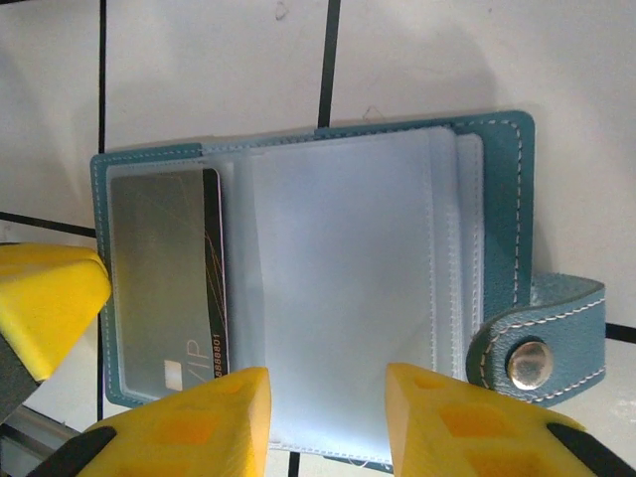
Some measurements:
Not the pixel distance, the real one: how far is the surface at 112,392 from the surface at 595,449? Give it in metres.
0.171 m.
Which is more close to camera, the surface at 381,265 or the surface at 112,392?
The surface at 381,265.
Distance of the surface at 621,290 from the lens? Give it in metres.
0.095 m.
The surface at 511,262 from the surface at 48,403, distance? Give it in metres.
0.222 m.
Tell me whether the surface at 416,125 is closer to the camera than the surface at 595,449. Yes or no?
No.
distance from camera to the surface at 511,262? Give it in metres.
0.099 m.
